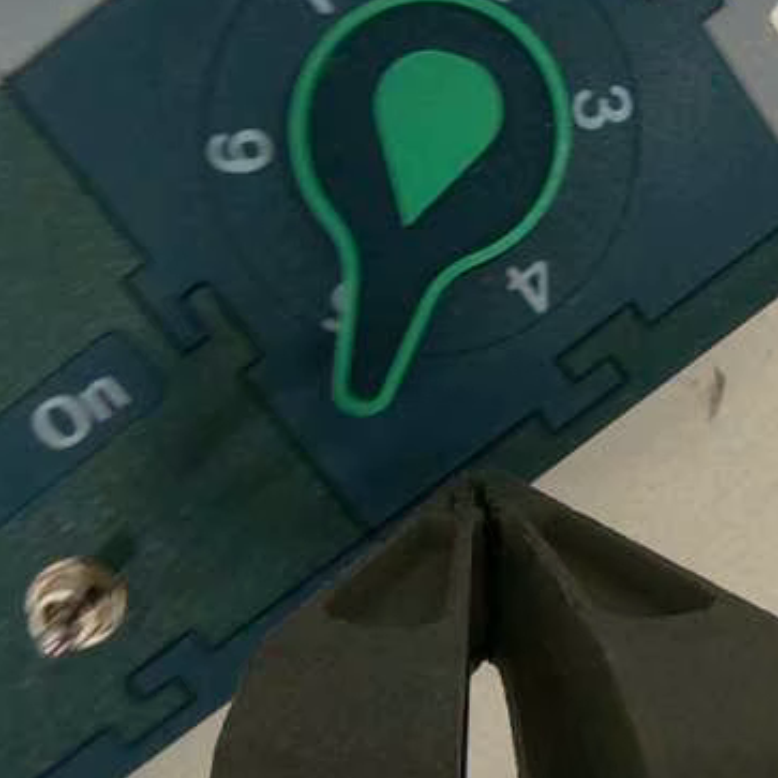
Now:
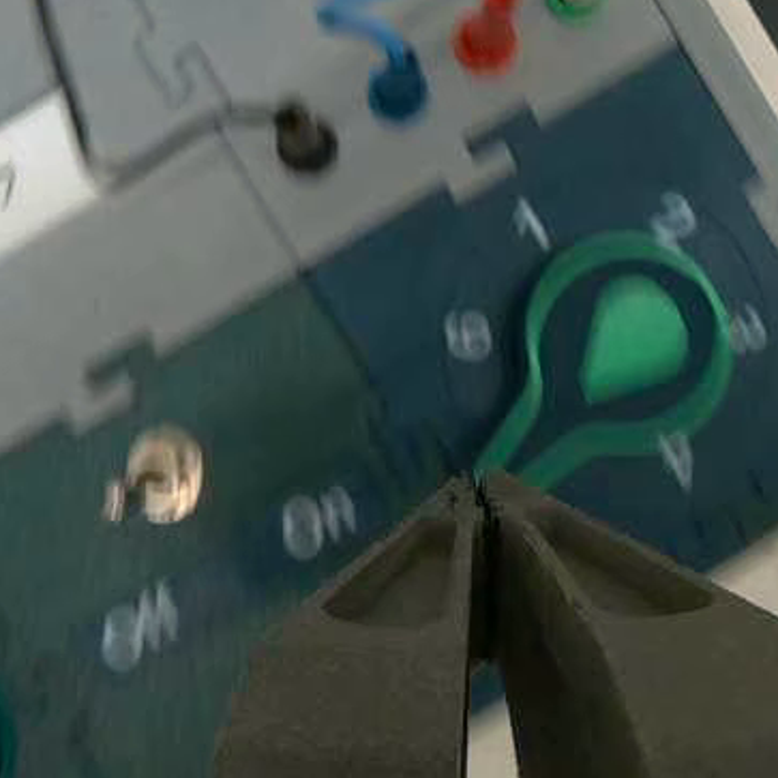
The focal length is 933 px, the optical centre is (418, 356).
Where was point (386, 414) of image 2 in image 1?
[146, 264]
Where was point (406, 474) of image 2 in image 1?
[183, 337]
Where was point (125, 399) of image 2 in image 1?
out of view
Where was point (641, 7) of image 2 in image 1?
out of view
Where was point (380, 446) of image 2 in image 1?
[144, 307]
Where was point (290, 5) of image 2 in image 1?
out of view
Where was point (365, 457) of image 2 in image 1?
[127, 322]
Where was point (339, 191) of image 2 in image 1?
out of view
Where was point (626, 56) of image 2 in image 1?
out of view
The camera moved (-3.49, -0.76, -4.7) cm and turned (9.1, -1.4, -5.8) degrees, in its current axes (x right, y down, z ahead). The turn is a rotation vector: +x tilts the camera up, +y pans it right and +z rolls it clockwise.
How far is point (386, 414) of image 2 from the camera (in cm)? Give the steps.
In image 1: (146, 264)
Lens distortion: small
Without the rotation = (146, 264) rotated by (-9.1, 1.4, 5.8) degrees = (175, 387)
Parallax in x = 175 - 386 = -211 px
Pixels from centre = 175 - 418 = -243 px
Depth = (focal length · move right - pixels from centre · move ahead) / parallax = (933 · (-3.49) - (-243) · (-4.7)) / (-211) = (-3256.17 - 1142.1) / (-211) = -4398.27 / (-211) = 20.8 cm
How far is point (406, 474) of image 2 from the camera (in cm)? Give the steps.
In image 1: (183, 337)
Lens distortion: small
Without the rotation = (183, 337) rotated by (-9.1, 1.4, 5.8) degrees = (201, 463)
Parallax in x = 201 - 406 = -205 px
Pixels from centre = 201 - 418 = -217 px
Depth = (focal length · move right - pixels from centre · move ahead) / parallax = (933 · (-3.49) - (-217) · (-4.7)) / (-205) = (-3256.17 - 1019.9) / (-205) = -4276.07 / (-205) = 20.9 cm
